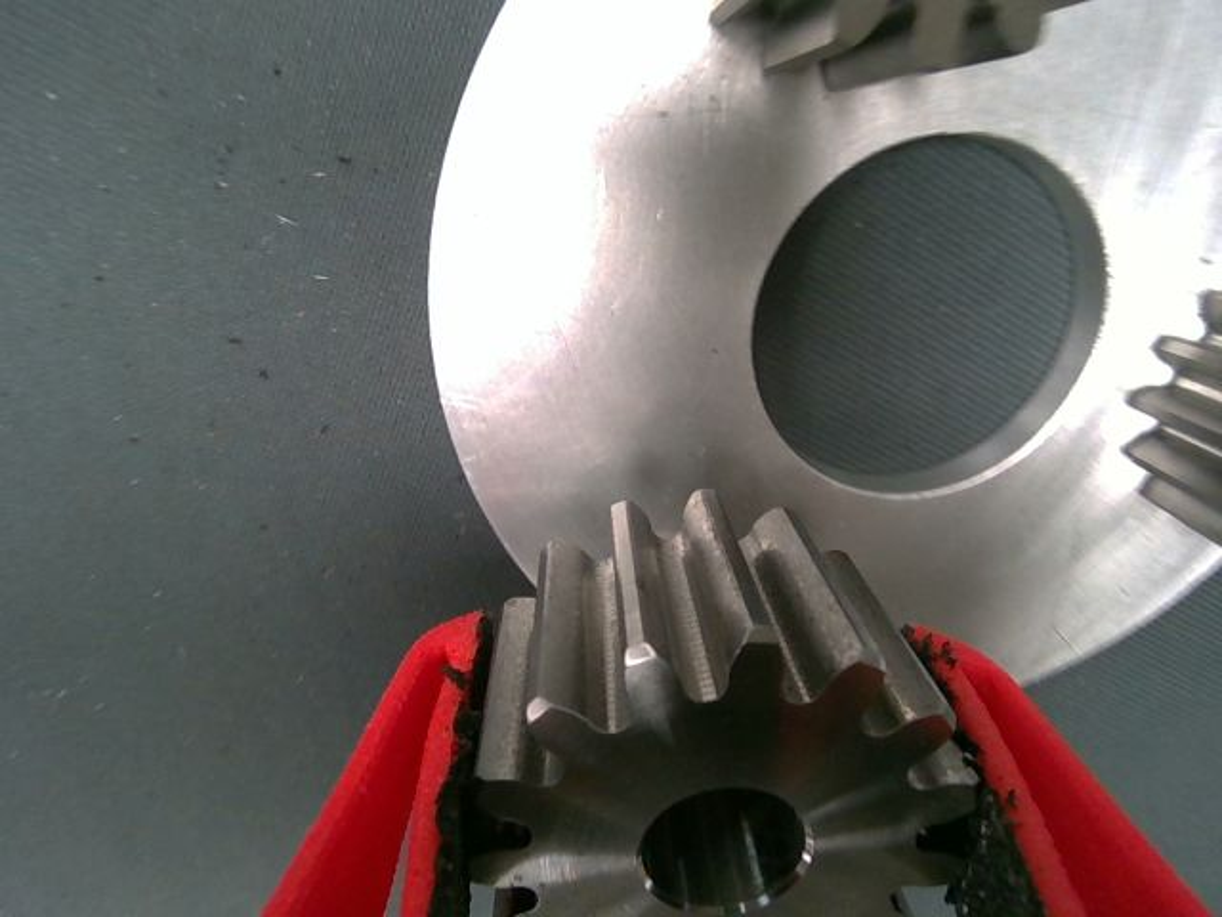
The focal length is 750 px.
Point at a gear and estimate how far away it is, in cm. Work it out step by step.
Position in the image: (715, 736)
Endpoints: (487, 703), (946, 703)
Apparent size = 946 - 487 = 459 px
Actual size ≈ 4.4 cm
Distance from the camera = focal length * actual size / apparent size = 750 * 4.4 / 459 = 7.2 cm
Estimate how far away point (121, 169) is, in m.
0.10
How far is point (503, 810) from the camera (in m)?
0.07
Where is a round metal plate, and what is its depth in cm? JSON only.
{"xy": [631, 172], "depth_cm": 9.4}
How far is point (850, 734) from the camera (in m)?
0.07
